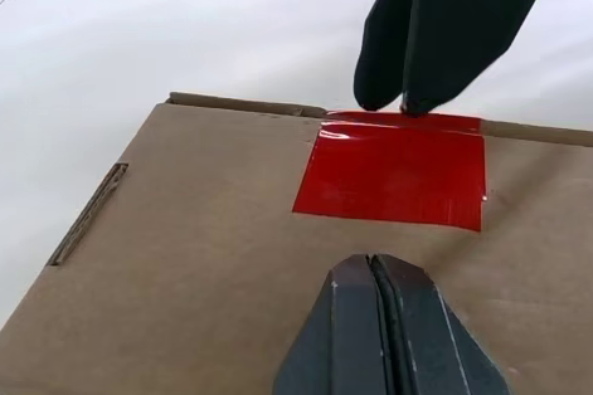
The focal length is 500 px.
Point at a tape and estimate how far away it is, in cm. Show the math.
Pixel: (392, 172)
Edges: (308, 158), (485, 175)
Span in pixels = √((485 − 308)² + (175 − 158)²) = 178 px
True span ≈ 4.5 cm
Distance from the camera = focal length × true span ÷ span in pixels = 500 × 4.5 ÷ 178 = 12.6 cm
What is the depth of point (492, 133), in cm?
13.1
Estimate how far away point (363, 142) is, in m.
0.132
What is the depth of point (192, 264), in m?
0.110
